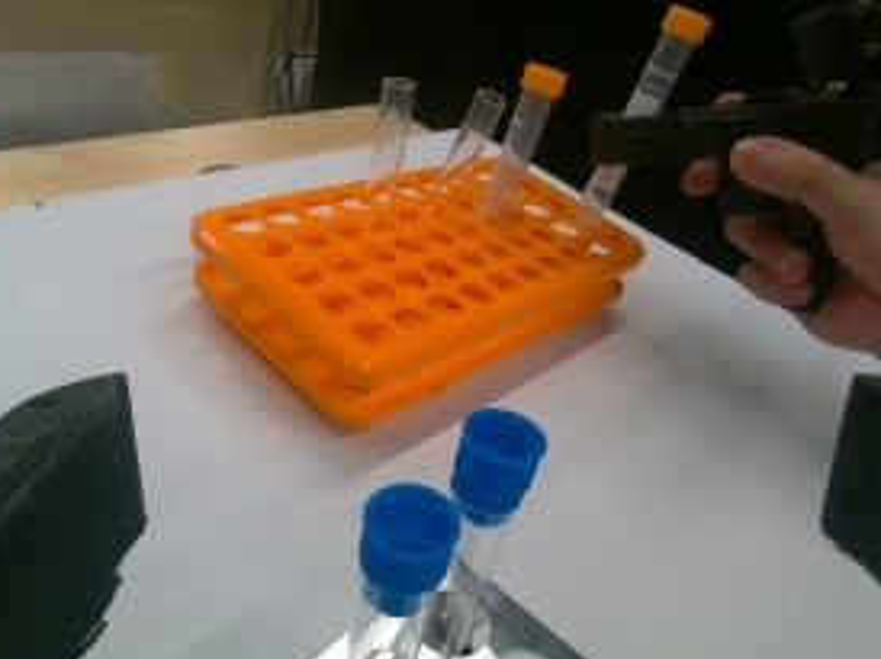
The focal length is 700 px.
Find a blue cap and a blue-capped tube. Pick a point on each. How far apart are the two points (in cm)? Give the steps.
Blue cap: at (499, 451), depth ≈ 13.4 cm
Blue-capped tube: at (409, 522), depth ≈ 11.8 cm
Gap across the image ≈ 2.0 cm
Depth gap = 13.4 − 11.8 = 1.6 cm
Total distance = √(gap across the image² + depth gap²) = √(2.0² + 1.6²) = 2.6 cm
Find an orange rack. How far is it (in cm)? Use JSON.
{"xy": [381, 294], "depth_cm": 31.5}
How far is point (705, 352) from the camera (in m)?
0.441
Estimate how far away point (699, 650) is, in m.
0.266
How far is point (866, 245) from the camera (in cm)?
31.9
